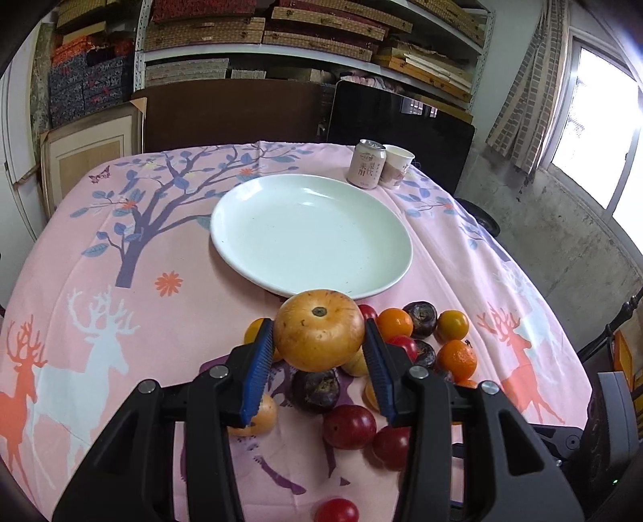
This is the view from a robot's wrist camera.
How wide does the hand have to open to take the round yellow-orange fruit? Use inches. 1.7 in.
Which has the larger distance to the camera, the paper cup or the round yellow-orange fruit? The paper cup.
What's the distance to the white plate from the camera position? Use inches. 13.1 in.
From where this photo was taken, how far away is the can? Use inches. 17.4 in.
